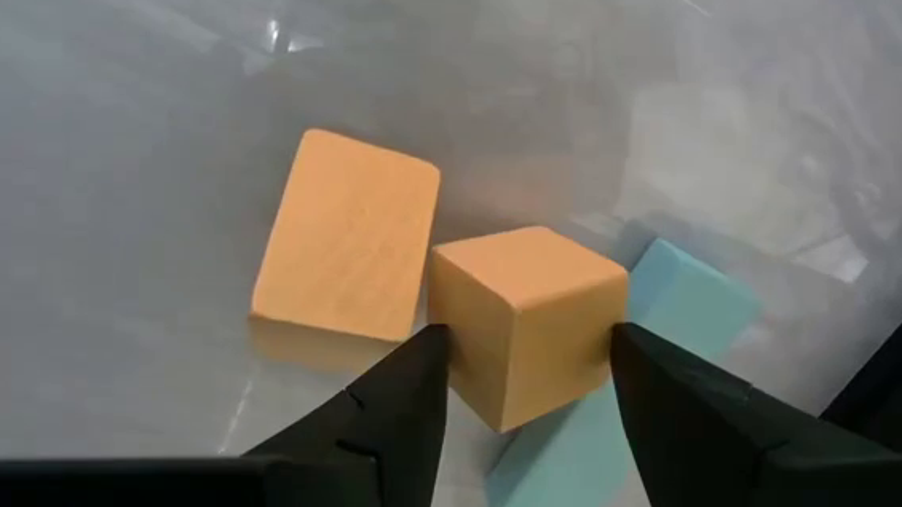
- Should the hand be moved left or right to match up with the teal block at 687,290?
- right
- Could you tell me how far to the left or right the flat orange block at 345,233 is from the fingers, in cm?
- 3.9 cm left
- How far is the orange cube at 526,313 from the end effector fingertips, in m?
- 0.020 m
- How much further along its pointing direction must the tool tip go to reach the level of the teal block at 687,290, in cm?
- 2.2 cm
